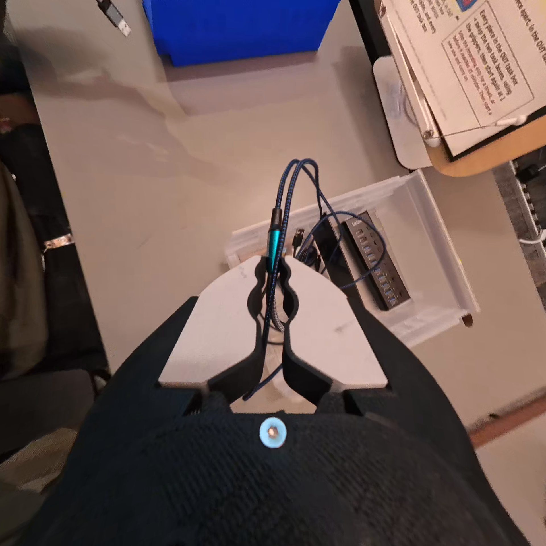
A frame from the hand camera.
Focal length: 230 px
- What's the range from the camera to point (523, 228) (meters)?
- About 1.306m
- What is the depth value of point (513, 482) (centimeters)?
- About 38.4cm
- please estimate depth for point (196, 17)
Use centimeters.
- About 32.1cm
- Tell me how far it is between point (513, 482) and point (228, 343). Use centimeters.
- About 61.5cm
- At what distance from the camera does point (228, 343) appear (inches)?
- About 2.9in
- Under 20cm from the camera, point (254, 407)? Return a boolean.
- False
